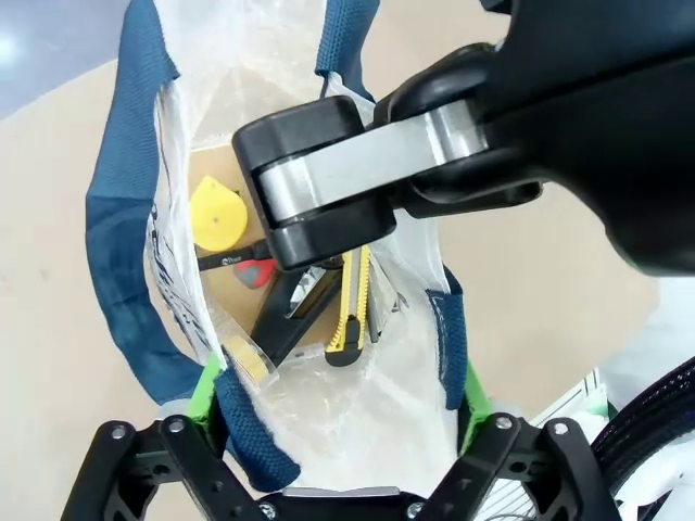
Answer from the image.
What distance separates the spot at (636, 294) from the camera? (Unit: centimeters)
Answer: ~51.5 cm.
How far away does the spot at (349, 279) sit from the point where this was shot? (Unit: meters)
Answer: ~0.385 m.
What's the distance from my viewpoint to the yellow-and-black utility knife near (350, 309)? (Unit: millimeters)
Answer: ~386 mm.
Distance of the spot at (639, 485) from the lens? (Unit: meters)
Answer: ~0.436 m.
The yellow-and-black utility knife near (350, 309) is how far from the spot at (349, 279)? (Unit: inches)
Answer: ~1.2 in.
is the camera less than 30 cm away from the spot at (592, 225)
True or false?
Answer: False.
